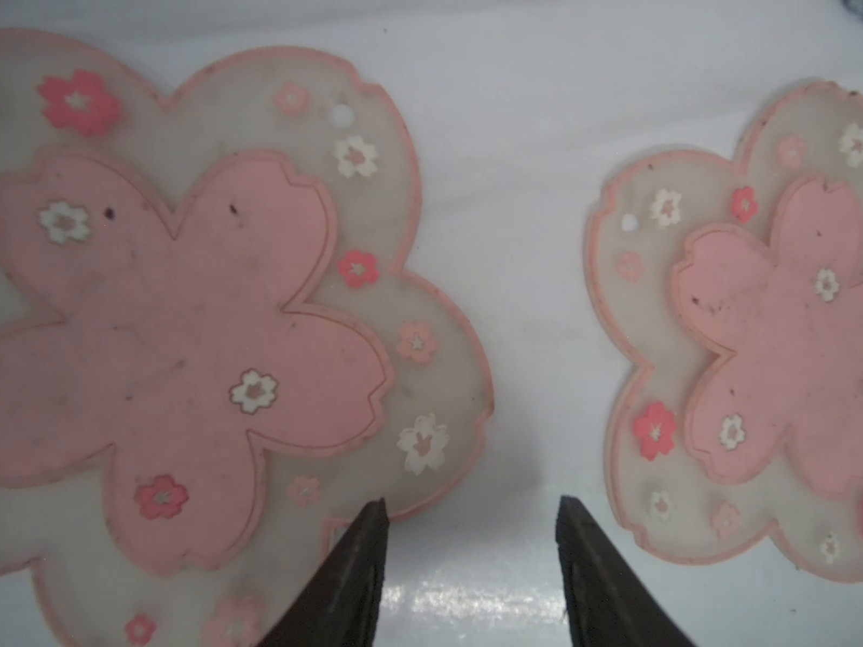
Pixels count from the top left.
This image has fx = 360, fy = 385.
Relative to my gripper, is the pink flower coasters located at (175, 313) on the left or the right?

left

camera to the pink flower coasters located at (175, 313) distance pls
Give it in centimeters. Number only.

9.0

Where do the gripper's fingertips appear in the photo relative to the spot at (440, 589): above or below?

above

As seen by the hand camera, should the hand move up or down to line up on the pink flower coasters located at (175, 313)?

up

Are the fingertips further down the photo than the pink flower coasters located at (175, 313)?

yes

